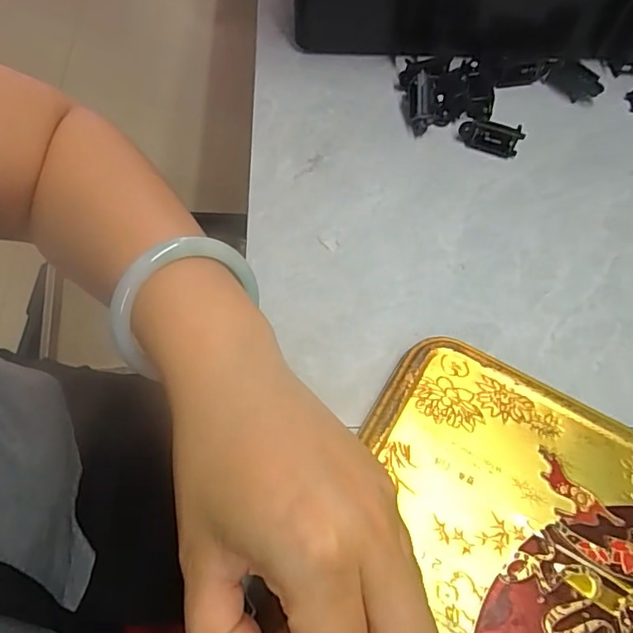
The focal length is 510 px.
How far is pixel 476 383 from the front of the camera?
23.8 cm

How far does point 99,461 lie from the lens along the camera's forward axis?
1.449ft

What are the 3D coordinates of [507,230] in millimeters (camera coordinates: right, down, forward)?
(105, -48, 293)

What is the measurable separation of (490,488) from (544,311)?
102 mm

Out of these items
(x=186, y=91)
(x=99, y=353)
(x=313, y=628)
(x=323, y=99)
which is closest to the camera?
(x=313, y=628)

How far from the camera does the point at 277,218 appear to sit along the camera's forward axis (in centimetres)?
29.4

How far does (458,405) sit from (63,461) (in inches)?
10.50

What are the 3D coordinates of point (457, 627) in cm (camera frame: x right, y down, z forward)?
(5.1, 11.3, 19.2)

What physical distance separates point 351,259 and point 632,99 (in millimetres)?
221

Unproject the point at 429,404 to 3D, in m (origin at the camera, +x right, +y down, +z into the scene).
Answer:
(0.050, 0.039, 0.232)

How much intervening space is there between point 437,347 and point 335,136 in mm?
157

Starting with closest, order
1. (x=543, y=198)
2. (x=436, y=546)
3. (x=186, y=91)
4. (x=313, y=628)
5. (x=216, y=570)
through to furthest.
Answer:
(x=313, y=628) → (x=216, y=570) → (x=436, y=546) → (x=543, y=198) → (x=186, y=91)

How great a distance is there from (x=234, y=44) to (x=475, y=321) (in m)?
2.09

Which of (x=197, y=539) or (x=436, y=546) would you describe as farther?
(x=436, y=546)

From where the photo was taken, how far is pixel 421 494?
8.42 inches

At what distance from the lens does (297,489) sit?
0.477 ft

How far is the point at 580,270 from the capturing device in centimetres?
28.4

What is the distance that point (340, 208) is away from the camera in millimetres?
298

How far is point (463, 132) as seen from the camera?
1.055 ft

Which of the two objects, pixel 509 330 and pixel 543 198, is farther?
pixel 543 198

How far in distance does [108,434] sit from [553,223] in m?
0.39

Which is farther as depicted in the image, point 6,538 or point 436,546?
point 6,538

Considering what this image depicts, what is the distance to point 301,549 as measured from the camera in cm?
13.6
